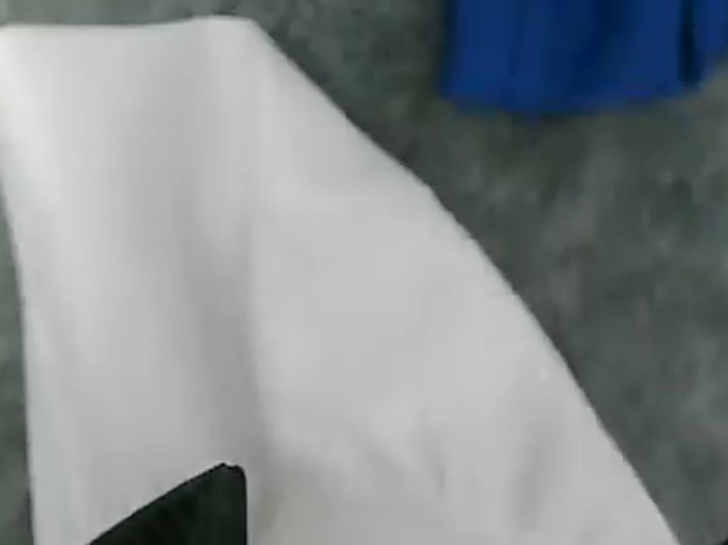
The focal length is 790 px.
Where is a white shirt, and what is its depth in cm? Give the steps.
Position in the image: (305, 435)
Opposite edges: (28, 440), (571, 374)
Size in the image = √((571 − 28)² + (440 − 374)²) = 547 px
Real size ≈ 10.1 cm
Distance from the camera = focal length × real size / size in the image = 790 × 10.1 / 547 = 14.6 cm
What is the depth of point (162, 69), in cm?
13.4
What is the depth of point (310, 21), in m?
0.135
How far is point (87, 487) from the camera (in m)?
0.146
